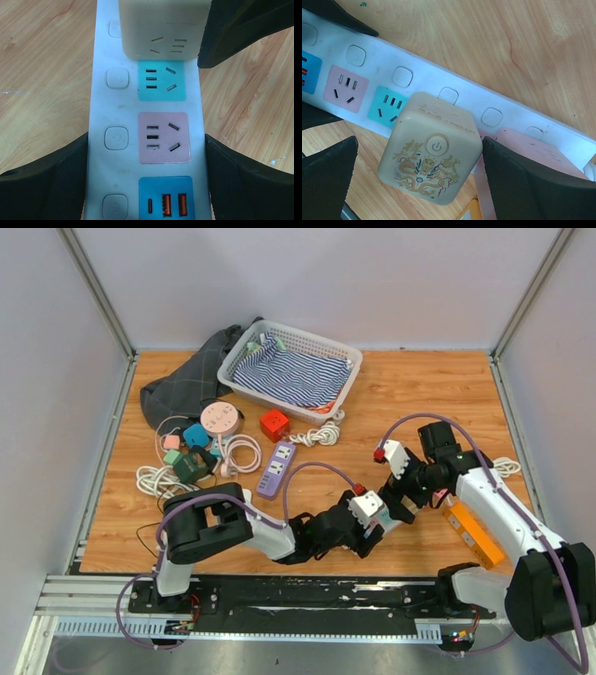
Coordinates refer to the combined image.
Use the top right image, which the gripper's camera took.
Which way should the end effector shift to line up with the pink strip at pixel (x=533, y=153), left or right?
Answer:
right
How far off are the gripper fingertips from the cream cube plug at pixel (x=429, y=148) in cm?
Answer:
2.5 cm
